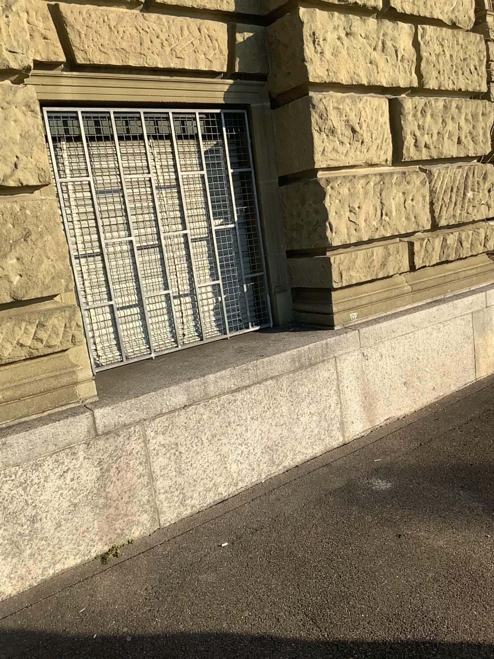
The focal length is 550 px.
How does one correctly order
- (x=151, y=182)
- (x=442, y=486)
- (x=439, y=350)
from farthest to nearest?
(x=439, y=350) → (x=151, y=182) → (x=442, y=486)

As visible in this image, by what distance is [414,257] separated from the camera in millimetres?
4113

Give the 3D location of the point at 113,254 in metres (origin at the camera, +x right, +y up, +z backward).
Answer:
(-0.83, 0.42, -3.42)

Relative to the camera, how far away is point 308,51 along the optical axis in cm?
342

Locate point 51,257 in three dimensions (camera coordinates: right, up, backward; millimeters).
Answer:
(-904, 301, -2539)

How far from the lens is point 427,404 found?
4.04 metres

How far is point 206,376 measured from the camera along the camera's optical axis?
116 inches

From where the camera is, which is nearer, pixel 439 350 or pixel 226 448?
pixel 226 448

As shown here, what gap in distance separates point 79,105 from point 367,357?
238 centimetres

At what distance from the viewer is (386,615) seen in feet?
6.76

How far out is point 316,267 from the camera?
3.79 m

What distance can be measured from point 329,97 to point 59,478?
9.15 feet

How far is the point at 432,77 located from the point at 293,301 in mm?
2000

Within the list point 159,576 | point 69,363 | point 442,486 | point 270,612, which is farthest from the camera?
point 442,486

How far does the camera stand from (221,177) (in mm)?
3789

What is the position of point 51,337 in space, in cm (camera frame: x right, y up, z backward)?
(-91, -7, -257)

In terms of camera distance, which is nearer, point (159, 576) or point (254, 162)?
point (159, 576)

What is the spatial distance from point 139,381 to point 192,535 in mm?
839

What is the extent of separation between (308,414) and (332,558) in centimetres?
109

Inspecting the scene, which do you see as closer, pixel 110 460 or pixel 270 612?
pixel 270 612

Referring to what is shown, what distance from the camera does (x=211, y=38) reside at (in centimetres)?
336

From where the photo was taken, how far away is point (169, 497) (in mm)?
2871

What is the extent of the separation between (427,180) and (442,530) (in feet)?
8.60
